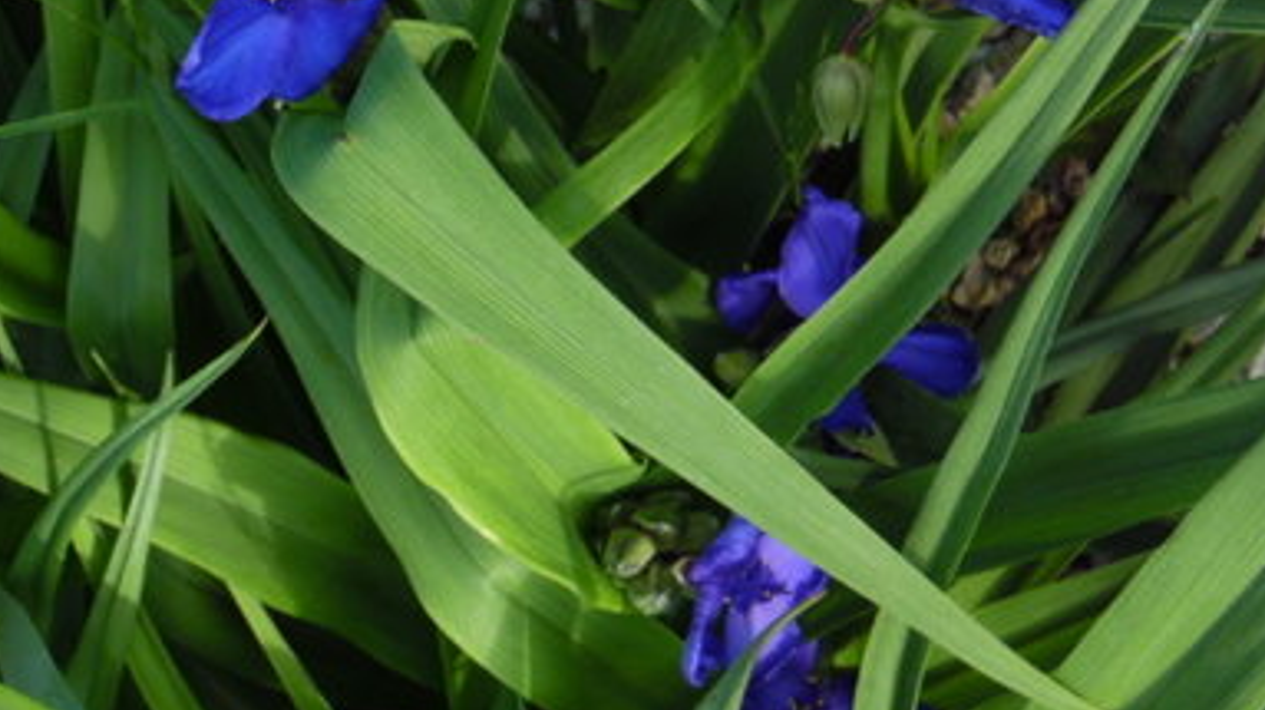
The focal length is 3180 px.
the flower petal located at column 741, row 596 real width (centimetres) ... 1.8
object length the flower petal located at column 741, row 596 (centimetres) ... 2.8
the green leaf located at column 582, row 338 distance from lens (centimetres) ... 47.8
